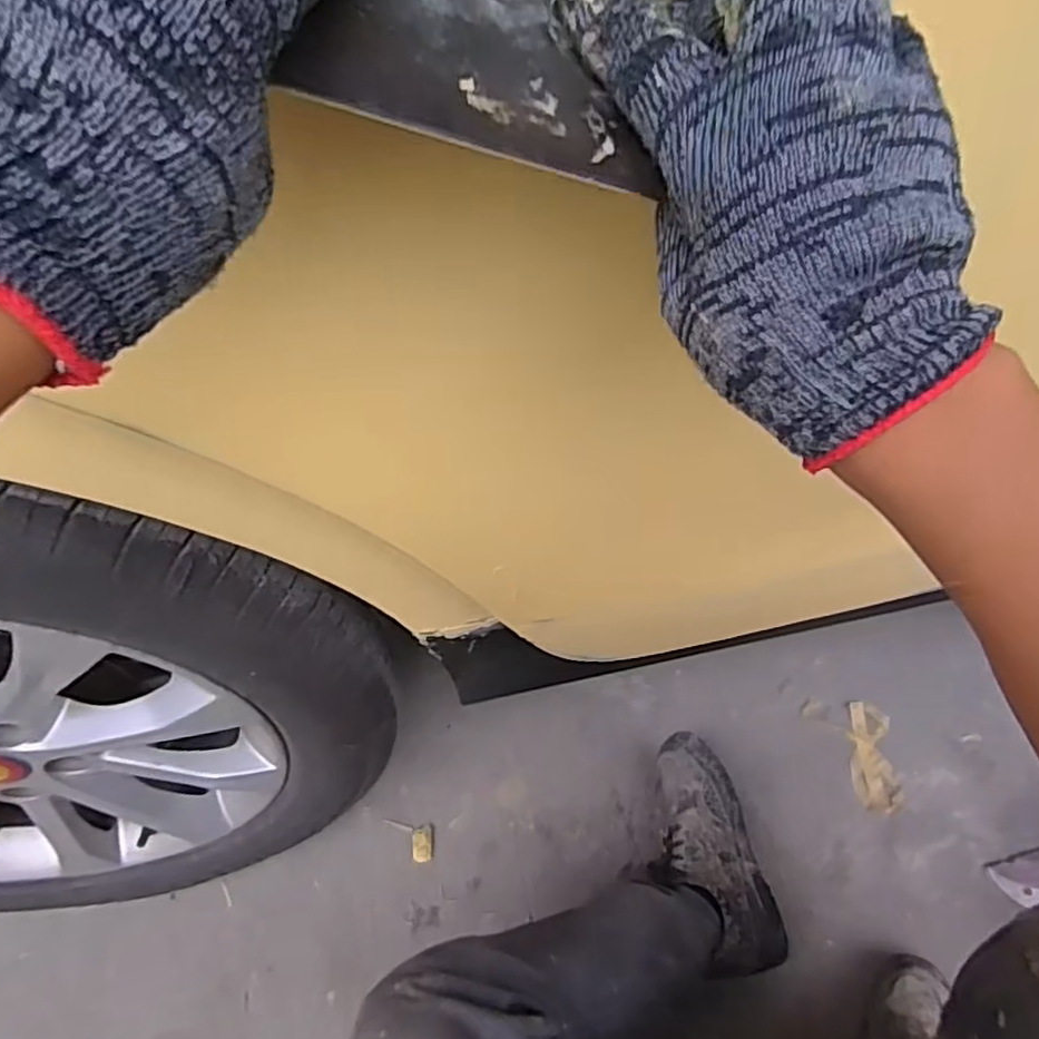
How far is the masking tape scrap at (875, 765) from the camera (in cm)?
94.7
